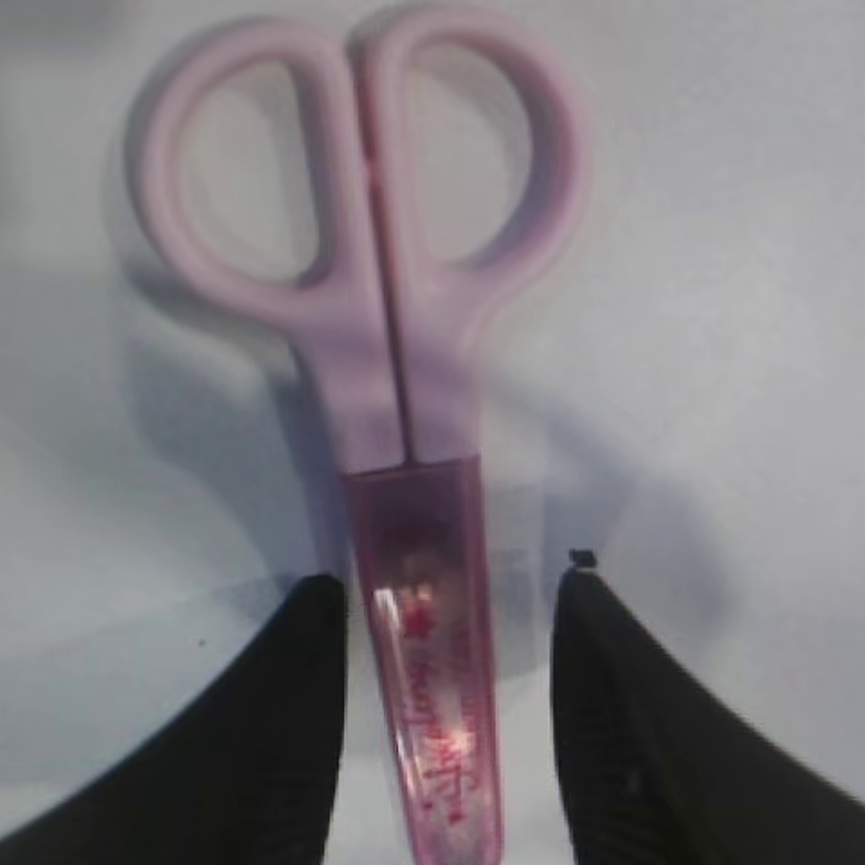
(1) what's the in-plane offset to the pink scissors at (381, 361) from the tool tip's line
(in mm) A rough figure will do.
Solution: left by 9mm, then up by 38mm
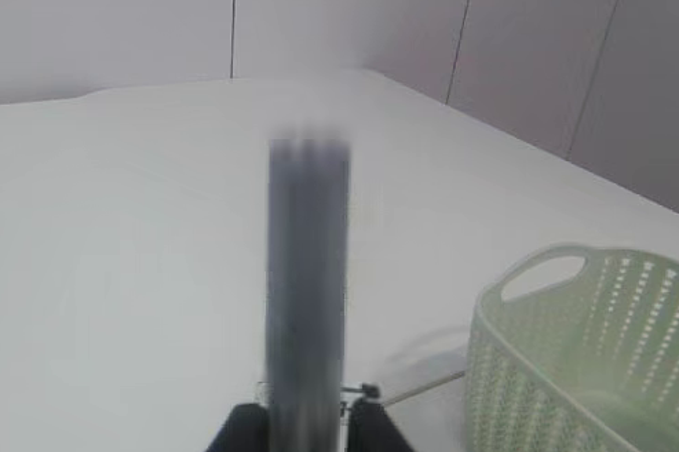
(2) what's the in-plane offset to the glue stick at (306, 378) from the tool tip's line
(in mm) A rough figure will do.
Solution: left by 1mm, then up by 16mm
